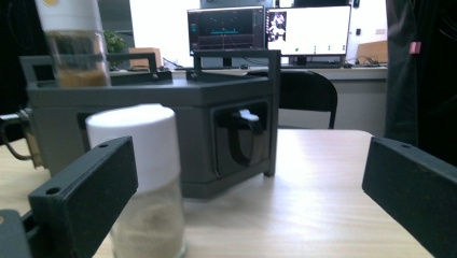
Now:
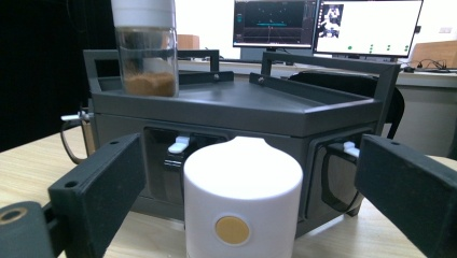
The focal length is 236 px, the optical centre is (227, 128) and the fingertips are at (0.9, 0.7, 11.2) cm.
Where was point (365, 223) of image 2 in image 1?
[279, 179]
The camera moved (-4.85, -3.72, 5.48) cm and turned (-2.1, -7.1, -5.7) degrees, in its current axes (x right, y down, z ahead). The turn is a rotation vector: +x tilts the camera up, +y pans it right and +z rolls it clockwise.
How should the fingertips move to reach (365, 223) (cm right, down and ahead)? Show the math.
Same point in image 1: (279, 179)
Lens distortion: small
With the camera's turn undone = (279, 179) rotated by (2.1, 7.1, 5.7) degrees = (305, 178)
Parallax in x = 305 - 365 = -60 px
Pixels from centre = 305 - 227 = 78 px
Depth = (focal length * move right - pixels from centre * move ahead) / parallax = (236 * (-4.85) - 78 * 5.48) / (-60) = (-1144.6 - 427.44) / (-60) = -1572.04 / (-60) = 26.2 cm
Right of the camera ~ 15.5 cm
Down from the camera ~ 10.6 cm
From the fingertips = (right, down, depth) - fingertips = (15.5, 10.6, 26.2) - (0.9, 0.7, 11.2) = (14.6, 9.9, 15.0) cm
If I closed now, would that point be between the fingertips? no
